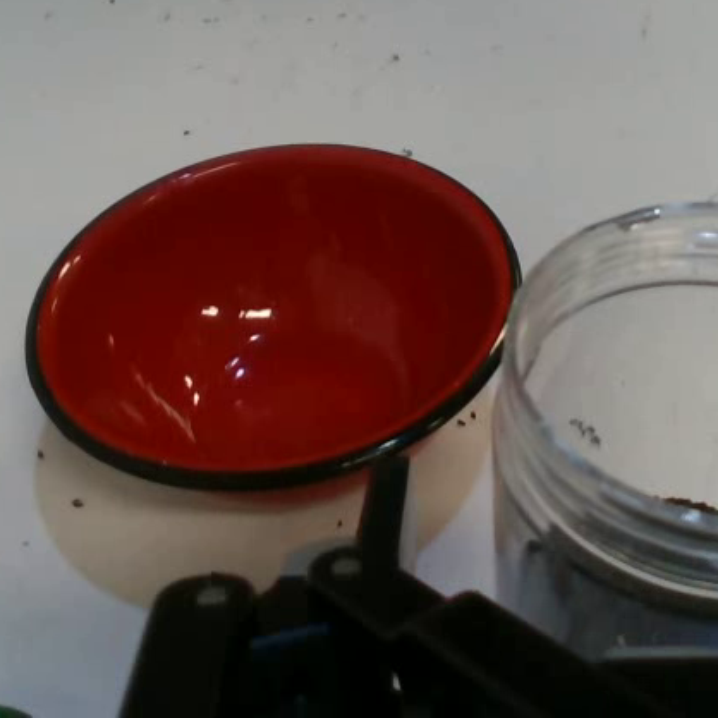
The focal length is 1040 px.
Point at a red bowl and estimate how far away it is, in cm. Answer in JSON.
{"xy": [279, 313], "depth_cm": 39.0}
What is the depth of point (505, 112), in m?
0.497
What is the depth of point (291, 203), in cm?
38.3
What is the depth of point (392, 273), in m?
0.379
